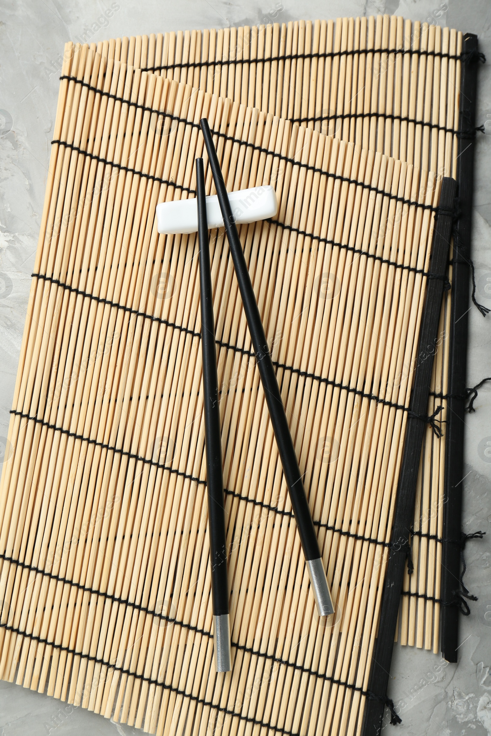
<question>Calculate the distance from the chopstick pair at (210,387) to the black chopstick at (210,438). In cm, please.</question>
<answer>2.2 centimeters.</answer>
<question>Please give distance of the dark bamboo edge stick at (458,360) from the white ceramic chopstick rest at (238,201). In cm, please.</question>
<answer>12.6 centimeters.</answer>
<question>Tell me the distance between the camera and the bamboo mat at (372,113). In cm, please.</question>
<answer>33.0 centimeters.</answer>
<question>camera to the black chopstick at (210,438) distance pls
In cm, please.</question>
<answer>28.6 centimeters.</answer>
